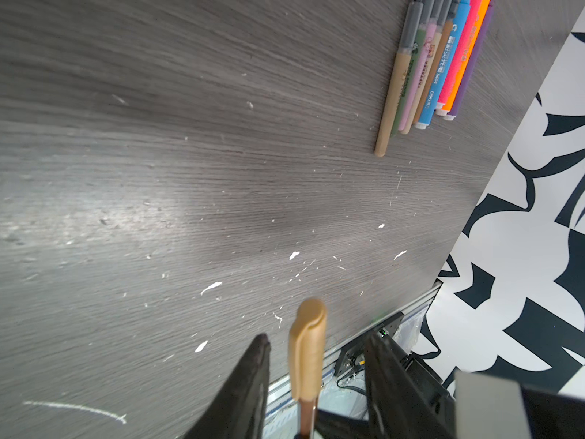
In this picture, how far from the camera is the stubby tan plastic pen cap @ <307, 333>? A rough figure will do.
I'd estimate 9 cm.
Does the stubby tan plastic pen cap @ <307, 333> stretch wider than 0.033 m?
No
